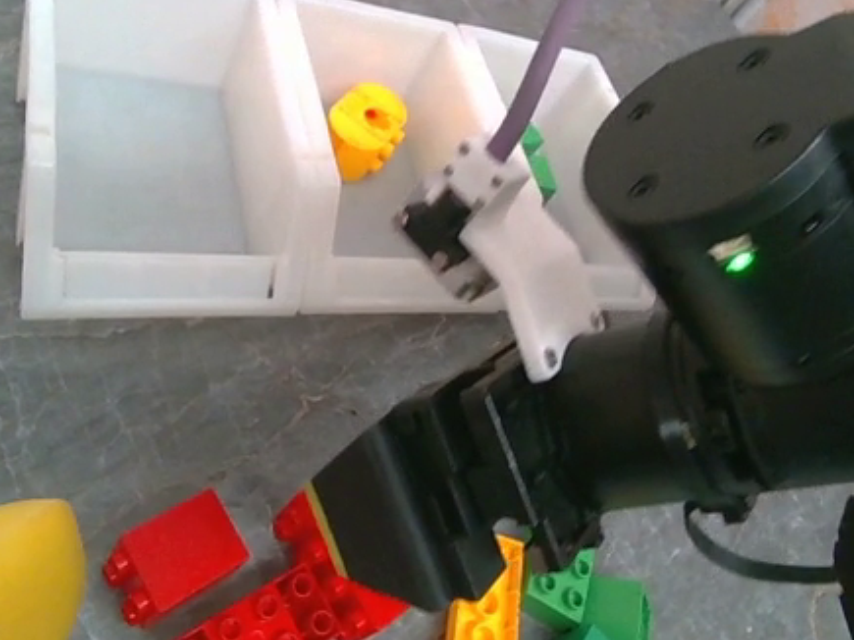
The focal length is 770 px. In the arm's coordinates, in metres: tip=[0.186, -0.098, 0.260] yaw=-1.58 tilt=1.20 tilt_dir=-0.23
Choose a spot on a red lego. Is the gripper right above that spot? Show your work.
Red lego: pixel (189, 546)
Spot straight below the gripper: below the picture
Error right in the picture ≈ 0.007 m
Error up in the picture ≈ 0.064 m
Picture right, in the arm's axes = (cos(yaw), sin(yaw)) = (cos(-1.58), sin(-1.58)) = (-0.009, -1.000)
Picture up, in the arm's axes = (-sin(yaw), cos(yaw)) = (1.000, -0.009)
Move = error right × picture right + error up × picture up = 0.007 × (-0.009, -1.000) + 0.064 × (1.000, -0.009) = (0.064, -0.008) m
Goal = tip + move = (0.186, -0.098) + (0.064, -0.008) = (0.250, -0.106) m
Distance to move = √(0.064² + (-0.008)²) = 0.064 m
Lined up (within 0.02 m)? 0.064 ≥ 0.02, so no
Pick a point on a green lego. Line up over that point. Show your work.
Green lego: pixel (556, 599)
Spot straight below the gripper: below the picture
Error right in the picture ≈ 0.181 m
Error up in the picture ≈ 0.070 m
Picture right, in the arm's axes = (cos(yaw), sin(yaw)) = (cos(-1.58), sin(-1.58)) = (-0.009, -1.000)
Picture up, in the arm's axes = (-sin(yaw), cos(yaw)) = (1.000, -0.009)
Move = error right × picture right + error up × picture up = 0.181 × (-0.009, -1.000) + 0.070 × (1.000, -0.009) = (0.068, -0.182) m
Goal = tip + move = (0.186, -0.098) + (0.068, -0.182) = (0.254, -0.280) m
Distance to move = √(0.068² + (-0.182)²) = 0.194 m
Already lined up (within 0.02 m)? 0.194 ≥ 0.02, so no
